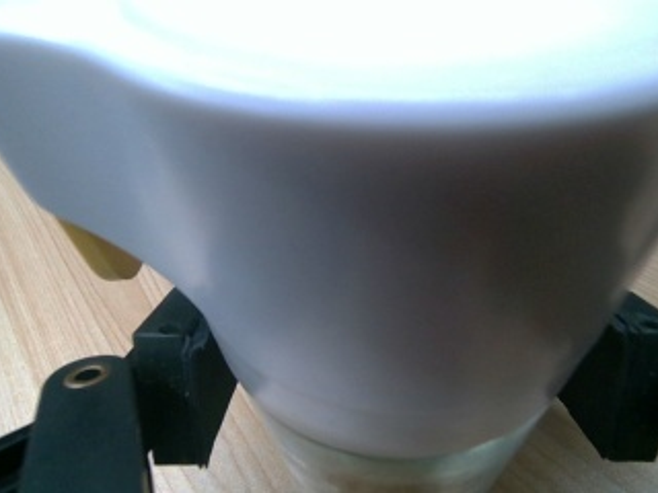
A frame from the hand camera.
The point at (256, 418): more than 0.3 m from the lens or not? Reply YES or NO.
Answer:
NO
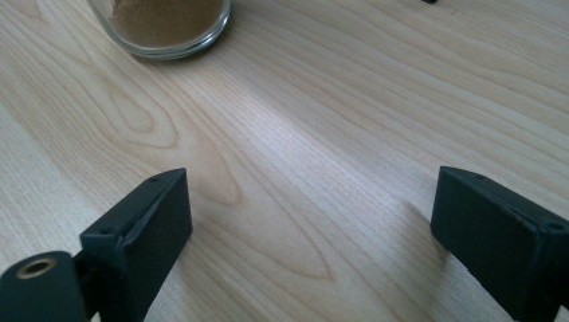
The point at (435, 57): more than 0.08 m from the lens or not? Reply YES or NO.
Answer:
YES
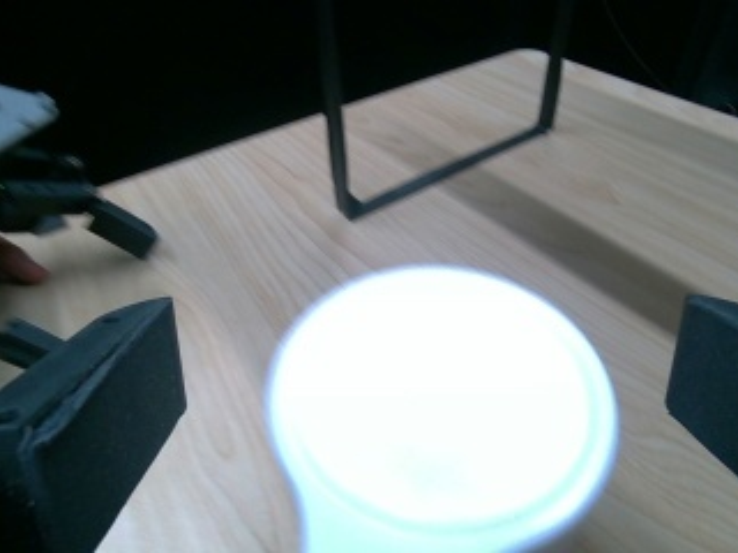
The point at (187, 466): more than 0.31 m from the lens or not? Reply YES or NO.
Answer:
NO
